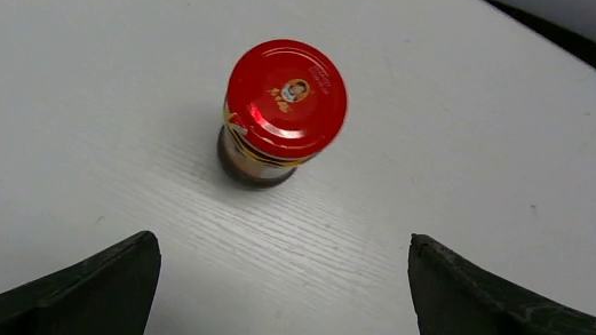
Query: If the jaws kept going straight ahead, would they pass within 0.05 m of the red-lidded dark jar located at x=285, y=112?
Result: yes
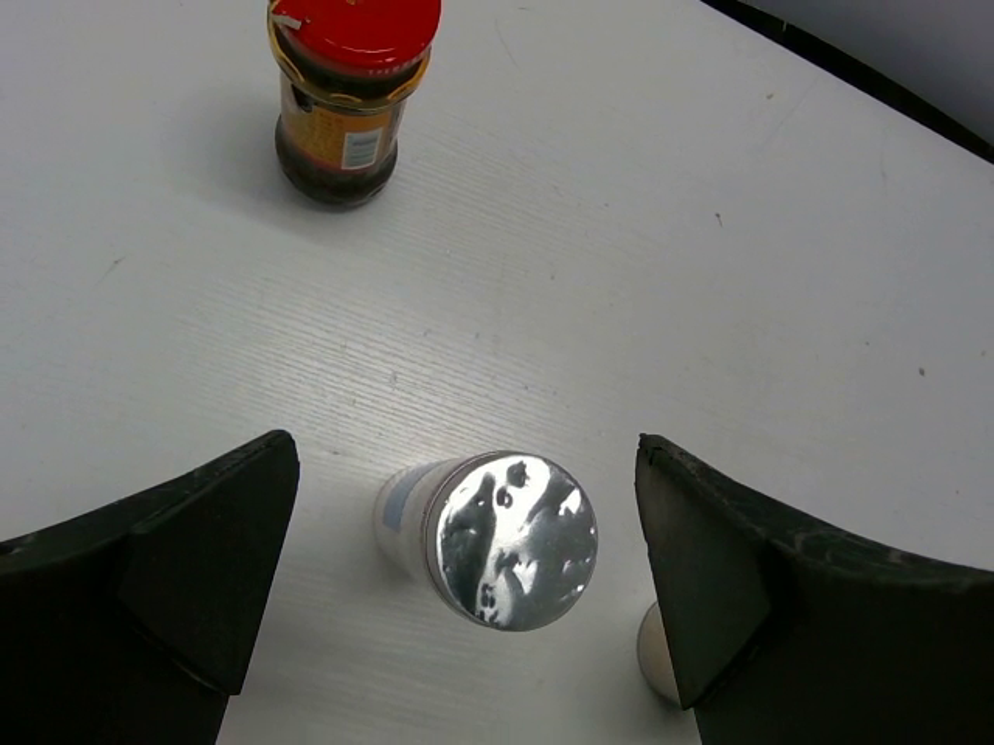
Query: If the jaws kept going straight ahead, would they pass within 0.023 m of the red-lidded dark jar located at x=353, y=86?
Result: no
